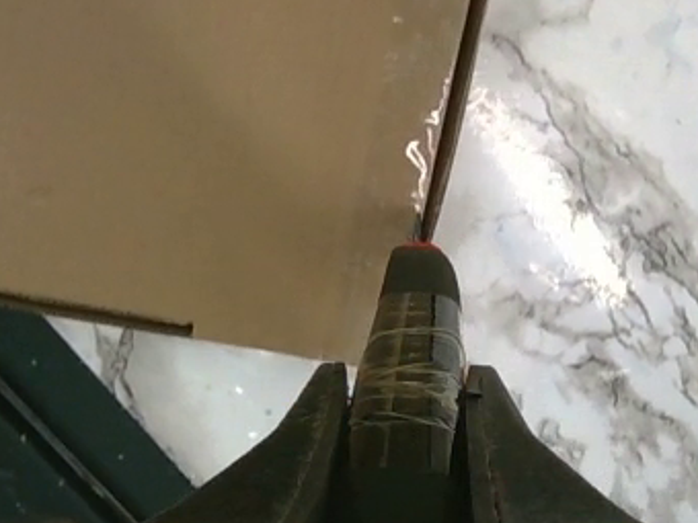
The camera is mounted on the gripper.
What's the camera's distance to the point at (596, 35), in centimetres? It's roughly 29.1 cm from the lens.
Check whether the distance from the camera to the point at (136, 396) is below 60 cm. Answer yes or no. Yes
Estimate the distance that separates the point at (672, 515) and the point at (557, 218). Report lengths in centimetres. Straight line: 14.2 cm.
